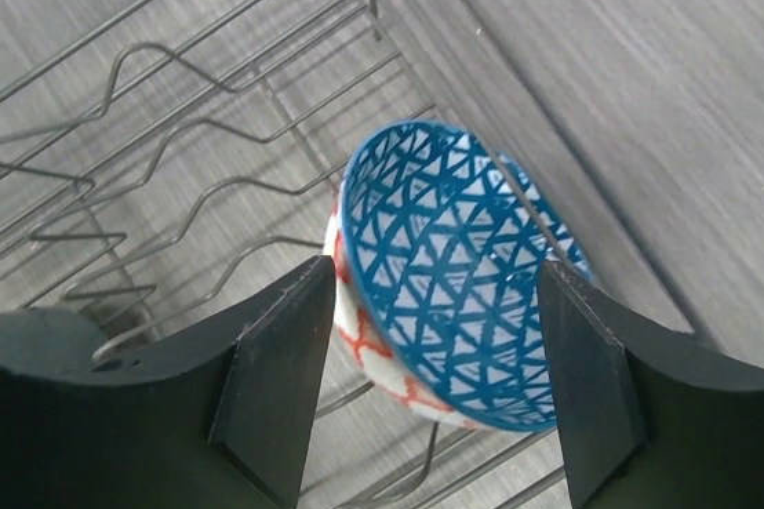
end effector to the bowl at (446,250) axial ... 5.5 centimetres.
fingertips to the rack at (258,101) along approach axis ... 14.4 centimetres.
the rack lateral side relative to the gripper ... Left.
